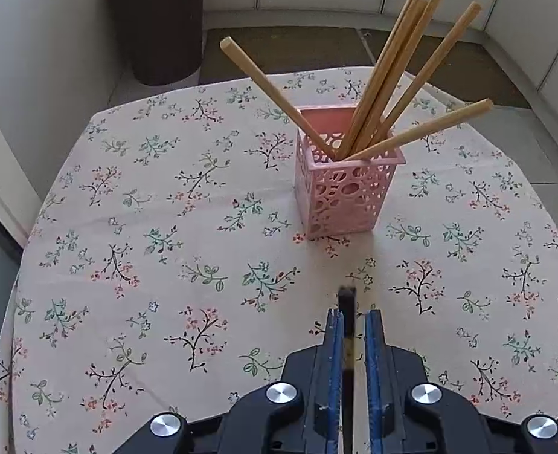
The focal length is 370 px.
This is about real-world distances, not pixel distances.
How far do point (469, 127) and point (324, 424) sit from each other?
1.644ft

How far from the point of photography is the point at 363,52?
1.042 m

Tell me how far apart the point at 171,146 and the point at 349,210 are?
0.743ft

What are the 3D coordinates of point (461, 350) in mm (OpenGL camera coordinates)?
(156, -110, -285)

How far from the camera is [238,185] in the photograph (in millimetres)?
390

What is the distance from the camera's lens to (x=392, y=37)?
0.280 m

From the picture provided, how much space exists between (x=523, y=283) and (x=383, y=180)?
0.192 meters

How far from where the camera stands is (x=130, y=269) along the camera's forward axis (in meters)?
0.334

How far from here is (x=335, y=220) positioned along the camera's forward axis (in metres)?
0.337

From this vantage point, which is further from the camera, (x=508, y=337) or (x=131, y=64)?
(x=131, y=64)

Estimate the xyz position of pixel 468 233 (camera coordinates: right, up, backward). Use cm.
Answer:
(19.9, -0.6, -35.7)

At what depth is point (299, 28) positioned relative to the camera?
1110 mm

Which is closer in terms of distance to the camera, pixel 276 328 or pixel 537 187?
pixel 276 328

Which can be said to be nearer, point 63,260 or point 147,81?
point 63,260

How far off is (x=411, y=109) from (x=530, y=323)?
0.314m

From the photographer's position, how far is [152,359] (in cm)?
28.6

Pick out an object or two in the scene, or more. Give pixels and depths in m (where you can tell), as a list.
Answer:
- pink perforated holder (346, 187): 0.300 m
- black chopstick (346, 408)
- round table (114, 270): 0.334 m

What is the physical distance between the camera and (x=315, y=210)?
1.042ft
